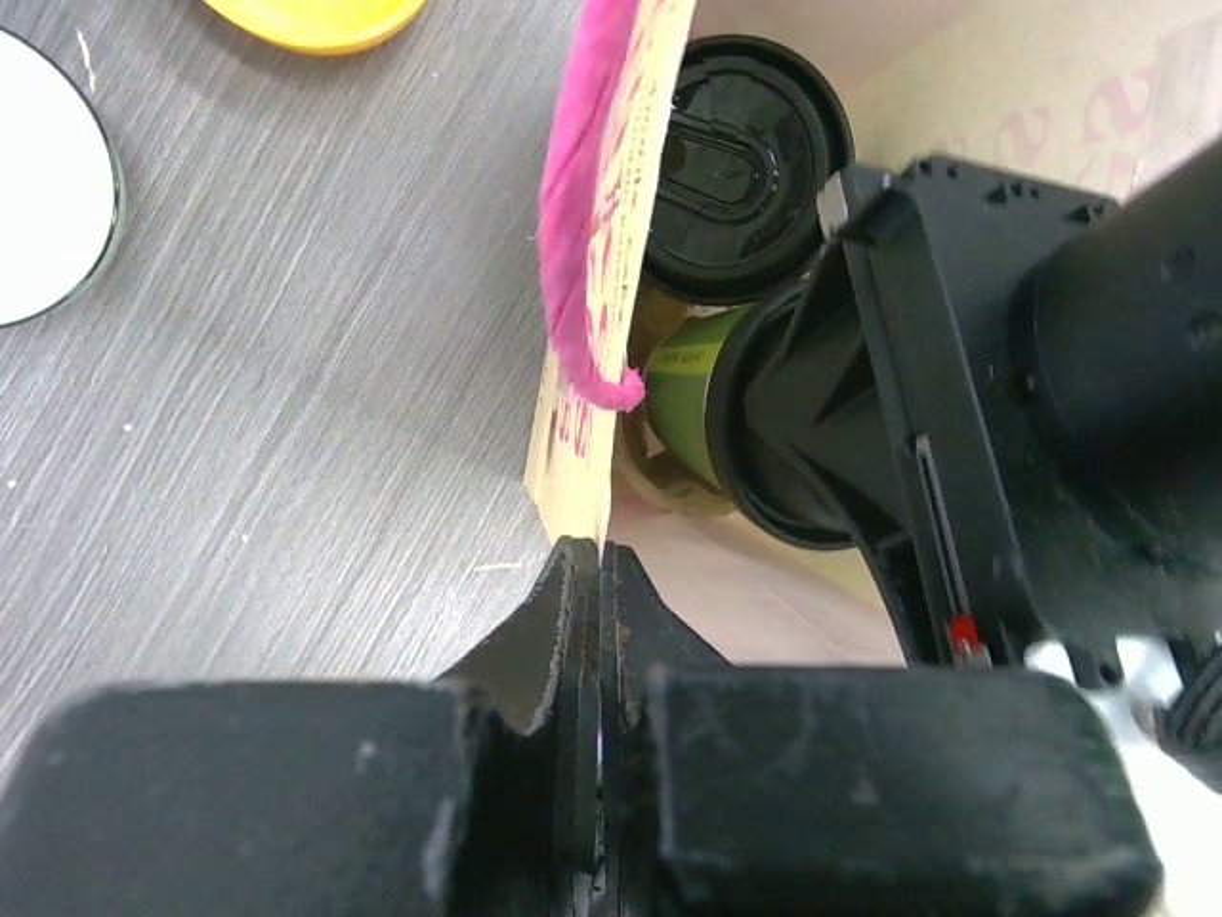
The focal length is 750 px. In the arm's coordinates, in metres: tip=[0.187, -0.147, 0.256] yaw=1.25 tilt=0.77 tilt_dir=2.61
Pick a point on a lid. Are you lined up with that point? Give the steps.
Lid: pixel (62, 180)
Spot straight below the gripper: (504, 437)
Gap right in the picture ≈ -0.169 m
Gap up in the picture ≈ 0.107 m
Picture right, in the arm's axes = (cos(yaw), sin(yaw)) = (cos(1.25), sin(1.25)) = (0.315, 0.949)
Picture up, in the arm's axes = (-sin(yaw), cos(yaw)) = (-0.949, 0.315)
Move = gap right × picture right + gap up × picture up = -0.169 × (0.315, 0.949) + 0.107 × (-0.949, 0.315) = (-0.155, -0.127) m
New position = tip + move = (0.187, -0.147) + (-0.155, -0.127) = (0.032, -0.274) m
Distance to move = √((-0.155)² + (-0.127)²) = 0.200 m
Lined up (within 0.02 m)? 0.200 ≥ 0.02, so no
